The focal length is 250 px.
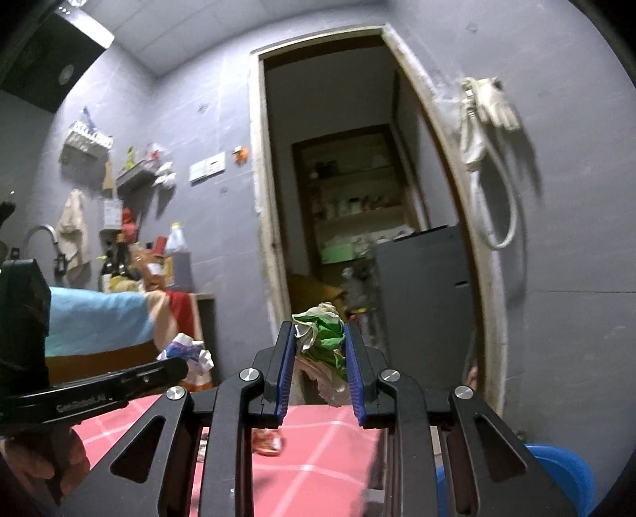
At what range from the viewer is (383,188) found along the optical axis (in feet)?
6.540

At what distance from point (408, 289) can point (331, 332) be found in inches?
39.65

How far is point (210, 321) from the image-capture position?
81.0 centimetres

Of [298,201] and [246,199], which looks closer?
[246,199]

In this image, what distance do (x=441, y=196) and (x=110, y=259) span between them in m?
1.762

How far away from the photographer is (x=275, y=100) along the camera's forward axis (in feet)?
5.134

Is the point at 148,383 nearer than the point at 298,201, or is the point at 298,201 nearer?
the point at 148,383

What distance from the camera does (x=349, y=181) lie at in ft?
6.799

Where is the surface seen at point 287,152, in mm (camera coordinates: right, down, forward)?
(-264, -1072, 2135)

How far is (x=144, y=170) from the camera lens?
32.56 inches

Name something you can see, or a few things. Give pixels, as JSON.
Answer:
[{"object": "blue bin", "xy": [565, 473]}]

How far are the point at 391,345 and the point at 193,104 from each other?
1.537 m

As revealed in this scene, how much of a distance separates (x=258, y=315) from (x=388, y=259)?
2.009 ft

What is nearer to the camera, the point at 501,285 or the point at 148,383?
the point at 148,383

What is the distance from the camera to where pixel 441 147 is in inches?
29.81

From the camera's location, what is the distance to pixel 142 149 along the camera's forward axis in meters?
0.994

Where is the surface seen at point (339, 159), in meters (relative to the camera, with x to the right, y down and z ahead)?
(0.220, -0.975, 2.107)

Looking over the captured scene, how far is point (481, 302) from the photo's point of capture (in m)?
0.684
